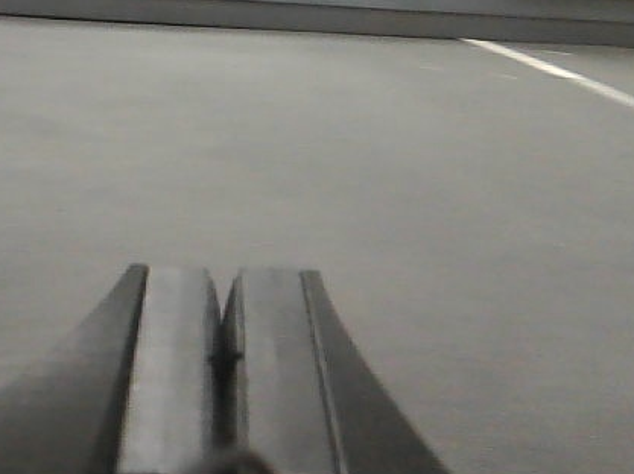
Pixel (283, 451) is 15 centimeters above the table.
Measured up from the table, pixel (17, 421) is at 15 centimeters.
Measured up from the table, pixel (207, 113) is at 0 centimeters.
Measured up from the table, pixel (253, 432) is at 15 centimeters.
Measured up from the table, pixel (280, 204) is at 0 centimeters.
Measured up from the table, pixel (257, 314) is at 15 centimeters.
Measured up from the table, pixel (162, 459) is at 15 centimeters.
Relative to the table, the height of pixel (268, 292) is 15 centimeters.
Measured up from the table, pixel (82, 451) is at 16 centimeters.
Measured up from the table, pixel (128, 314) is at 15 centimeters.
